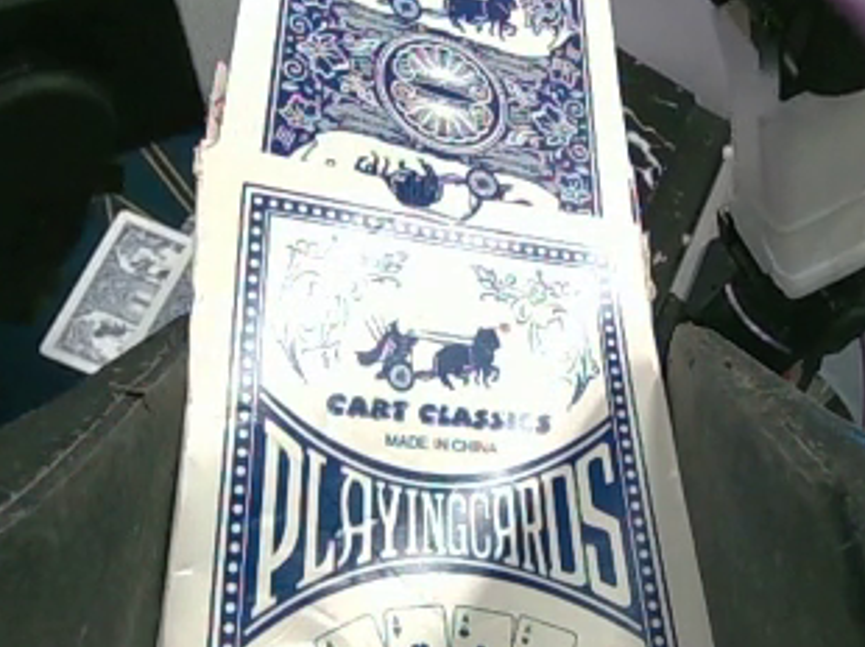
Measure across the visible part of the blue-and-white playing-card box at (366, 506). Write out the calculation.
Actual span ≈ 6.2 cm
Endpoints: (179, 506), (682, 506)
Span in the image = 682 − 179 = 503 px
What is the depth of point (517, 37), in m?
0.178
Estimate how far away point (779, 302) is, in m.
0.563
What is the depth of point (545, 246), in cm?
15.5
